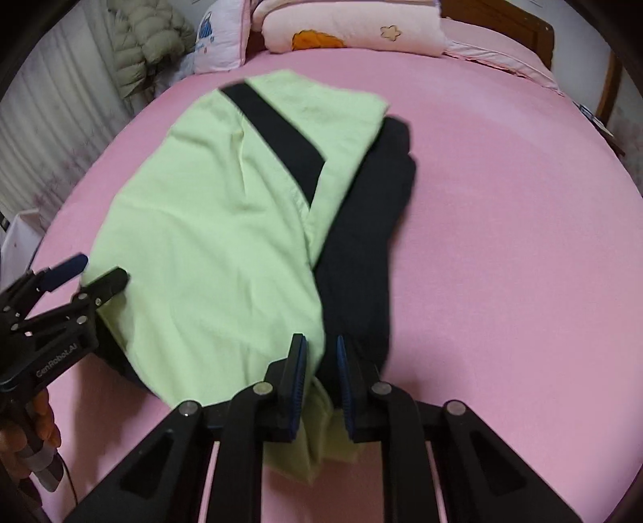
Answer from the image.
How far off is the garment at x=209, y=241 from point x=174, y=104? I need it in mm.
682mm
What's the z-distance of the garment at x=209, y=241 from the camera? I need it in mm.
169mm
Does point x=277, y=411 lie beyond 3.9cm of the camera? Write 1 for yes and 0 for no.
1
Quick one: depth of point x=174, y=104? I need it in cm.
49.8cm
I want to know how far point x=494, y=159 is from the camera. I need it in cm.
23.6cm
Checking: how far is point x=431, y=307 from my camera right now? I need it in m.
0.163m
